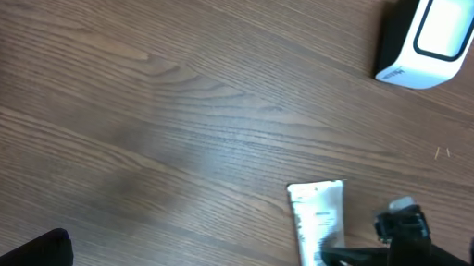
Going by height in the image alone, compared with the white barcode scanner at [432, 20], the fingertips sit lower.
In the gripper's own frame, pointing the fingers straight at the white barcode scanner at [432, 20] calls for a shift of 25.1 centimetres right and 4.4 centimetres up.
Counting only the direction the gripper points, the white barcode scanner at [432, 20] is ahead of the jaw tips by 31.7 centimetres.
